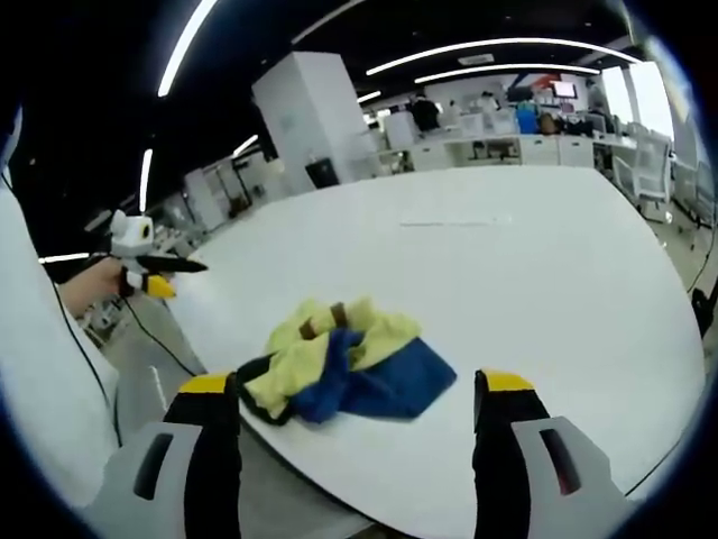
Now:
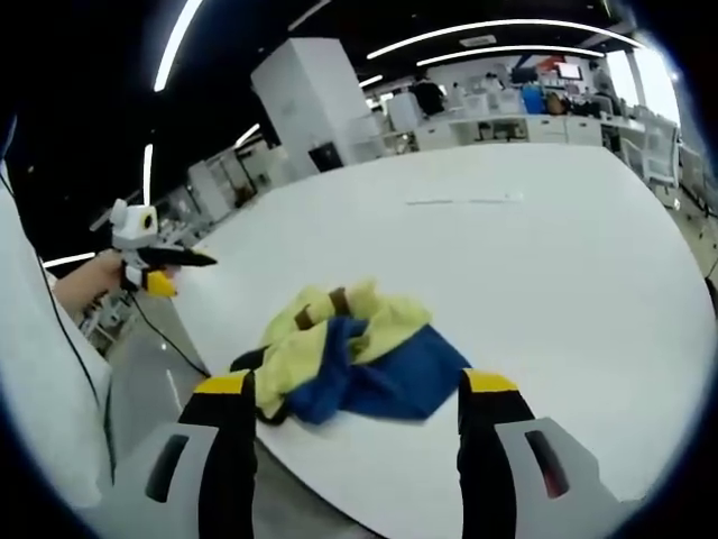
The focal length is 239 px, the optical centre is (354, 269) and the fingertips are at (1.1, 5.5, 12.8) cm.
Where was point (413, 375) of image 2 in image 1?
[405, 380]
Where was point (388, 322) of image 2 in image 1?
[382, 334]
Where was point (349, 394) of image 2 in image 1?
[347, 397]
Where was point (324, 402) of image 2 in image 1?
[326, 404]
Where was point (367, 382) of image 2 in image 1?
[364, 386]
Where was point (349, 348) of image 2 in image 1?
[348, 356]
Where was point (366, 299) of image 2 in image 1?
[363, 313]
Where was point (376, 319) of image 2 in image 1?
[372, 331]
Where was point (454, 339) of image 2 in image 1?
[441, 350]
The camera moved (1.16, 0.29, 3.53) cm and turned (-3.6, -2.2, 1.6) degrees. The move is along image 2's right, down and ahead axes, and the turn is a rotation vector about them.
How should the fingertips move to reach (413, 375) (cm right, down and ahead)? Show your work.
Match in image 1: (405, 380)
Lens distortion: too large to triangulate
Depth: about 22.1 cm
Right of the camera: about 6.0 cm
Down from the camera: about 10.8 cm
From the fingertips = (right, down, depth) - fingertips = (6.0, 10.8, 22.1) - (1.1, 5.5, 12.8) = (4.9, 5.3, 9.3) cm
Is that point where the fingertips would close? no
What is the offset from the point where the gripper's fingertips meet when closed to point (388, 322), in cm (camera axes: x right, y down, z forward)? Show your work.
Match in image 1: (382, 334)
Lens distortion: small
Corrected for the turn = (382, 334) rotated by (3.6, 2.2, -1.6) degrees = (392, 318)
Shift in x = 392 - 388 = 4 px, too small to triangulate
Depth: about 28.9 cm
Right of the camera: about 4.2 cm
Down from the camera: about 6.6 cm
From the fingertips = (right, down, depth) - fingertips = (4.2, 6.6, 28.9) - (1.1, 5.5, 12.8) = (3.1, 1.1, 16.1) cm
Is that point where the fingertips would close? no
